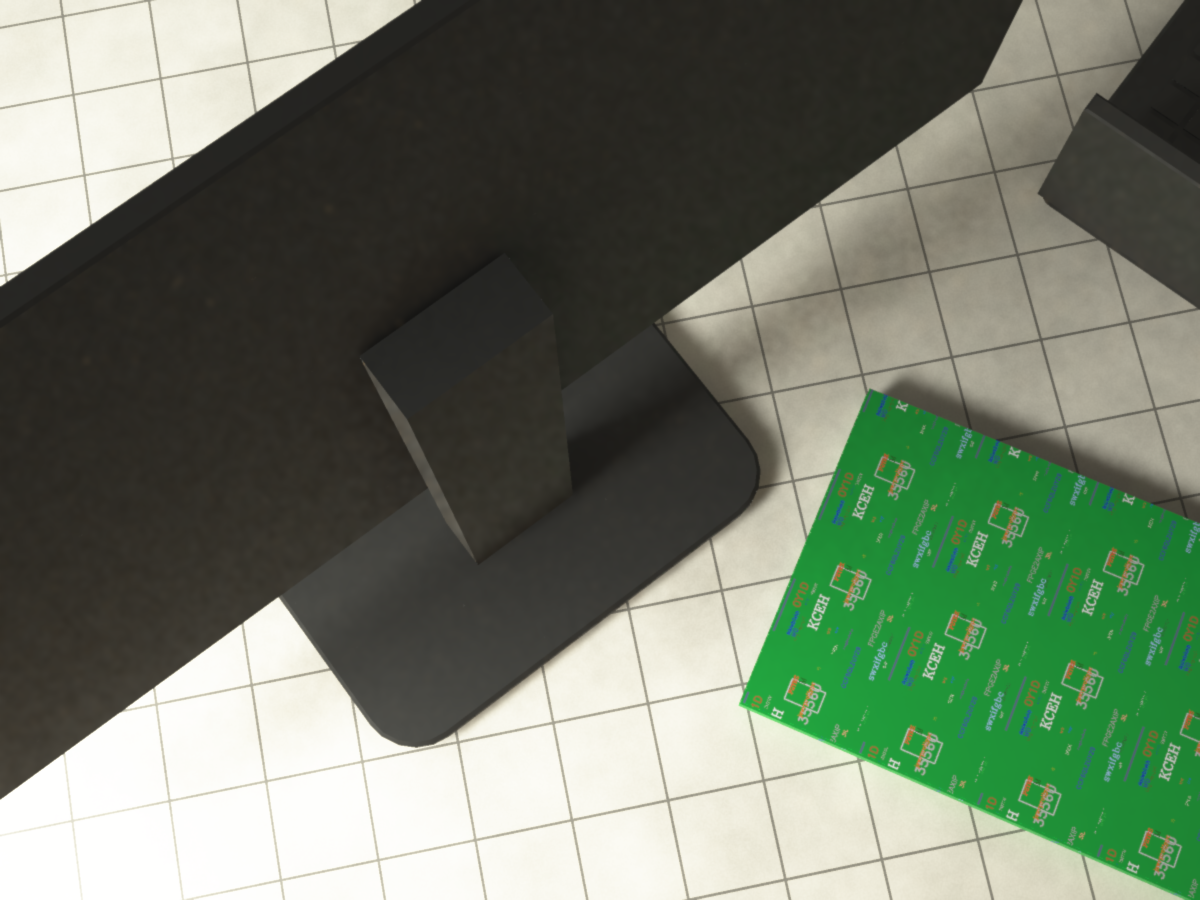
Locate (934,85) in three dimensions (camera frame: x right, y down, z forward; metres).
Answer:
(0.140, -0.152, 0.676)

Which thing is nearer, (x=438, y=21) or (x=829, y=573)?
(x=438, y=21)

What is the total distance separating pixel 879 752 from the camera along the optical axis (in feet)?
2.389

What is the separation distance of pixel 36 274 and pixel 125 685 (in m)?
0.326

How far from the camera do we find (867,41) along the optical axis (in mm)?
566

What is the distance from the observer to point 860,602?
2.441ft

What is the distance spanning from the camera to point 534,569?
750mm

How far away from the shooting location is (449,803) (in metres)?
0.735

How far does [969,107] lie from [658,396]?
0.722 ft

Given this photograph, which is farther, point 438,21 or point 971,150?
point 971,150

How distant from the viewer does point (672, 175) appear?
549 millimetres

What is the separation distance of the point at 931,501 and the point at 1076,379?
9.8 cm

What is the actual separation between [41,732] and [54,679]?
0.182 feet

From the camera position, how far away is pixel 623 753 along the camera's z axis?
2.428ft

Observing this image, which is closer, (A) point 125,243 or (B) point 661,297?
(A) point 125,243

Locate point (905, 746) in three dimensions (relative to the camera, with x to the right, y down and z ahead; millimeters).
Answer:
(138, 134, 729)

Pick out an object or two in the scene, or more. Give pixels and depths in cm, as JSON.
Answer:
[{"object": "monitor", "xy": [412, 322], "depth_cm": 49.5}]

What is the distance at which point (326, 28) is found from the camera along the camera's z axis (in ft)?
2.708
